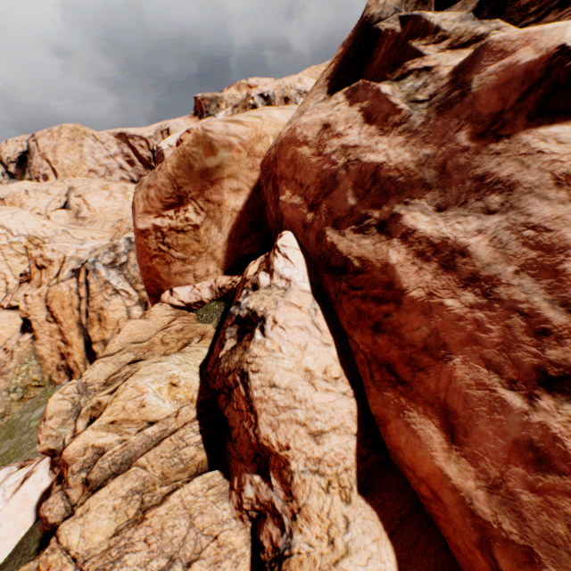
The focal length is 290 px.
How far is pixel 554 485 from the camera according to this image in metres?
1.66

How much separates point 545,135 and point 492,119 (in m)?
0.40

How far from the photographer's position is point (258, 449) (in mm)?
2900

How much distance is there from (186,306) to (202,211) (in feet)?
5.66

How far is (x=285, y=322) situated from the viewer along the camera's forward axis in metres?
2.97

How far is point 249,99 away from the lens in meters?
54.0

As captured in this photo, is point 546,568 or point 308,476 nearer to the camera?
point 546,568

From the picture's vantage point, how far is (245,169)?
4867mm

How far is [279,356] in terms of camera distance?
2807 millimetres

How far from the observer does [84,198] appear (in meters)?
47.4

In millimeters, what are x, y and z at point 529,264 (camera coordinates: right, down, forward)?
(1654, -142, 1936)

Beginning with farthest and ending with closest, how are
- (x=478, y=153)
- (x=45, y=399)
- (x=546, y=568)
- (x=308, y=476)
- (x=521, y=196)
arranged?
(x=45, y=399), (x=308, y=476), (x=478, y=153), (x=521, y=196), (x=546, y=568)

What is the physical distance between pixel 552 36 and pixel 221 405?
14.9 ft

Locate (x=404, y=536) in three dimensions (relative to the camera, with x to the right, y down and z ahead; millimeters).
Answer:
(976, 2058, 2340)

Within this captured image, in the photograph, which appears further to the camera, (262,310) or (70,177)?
(70,177)

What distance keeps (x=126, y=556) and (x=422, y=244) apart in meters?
4.28

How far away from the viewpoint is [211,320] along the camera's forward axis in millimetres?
4645

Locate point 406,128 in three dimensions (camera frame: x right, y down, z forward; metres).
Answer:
(1.22, -1.59, 2.89)

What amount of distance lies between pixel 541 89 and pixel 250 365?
3257 millimetres

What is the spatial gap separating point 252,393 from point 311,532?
1.30 meters

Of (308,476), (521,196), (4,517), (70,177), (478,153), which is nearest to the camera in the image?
(521,196)

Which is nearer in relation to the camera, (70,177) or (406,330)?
(406,330)

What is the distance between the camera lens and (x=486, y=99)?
2.36m
